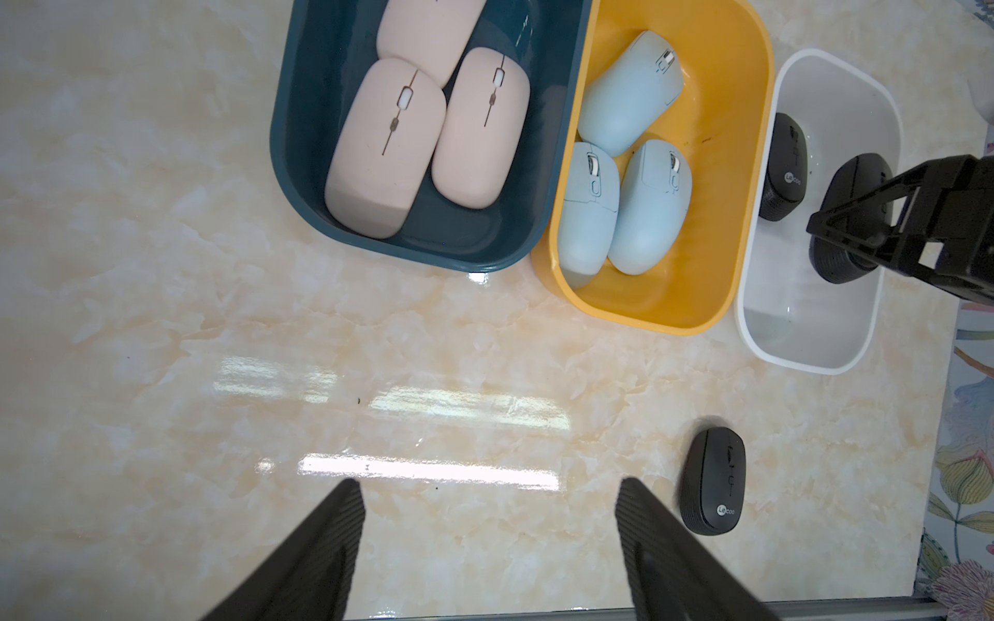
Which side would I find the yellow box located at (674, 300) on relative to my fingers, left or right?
right
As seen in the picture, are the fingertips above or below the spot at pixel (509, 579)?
above
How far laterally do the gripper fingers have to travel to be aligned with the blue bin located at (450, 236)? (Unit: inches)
left: 1.3
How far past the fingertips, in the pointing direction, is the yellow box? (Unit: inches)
8.4
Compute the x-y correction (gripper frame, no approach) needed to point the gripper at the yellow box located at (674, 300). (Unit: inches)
right: 6.3, down: 1.9
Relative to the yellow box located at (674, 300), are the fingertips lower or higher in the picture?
lower
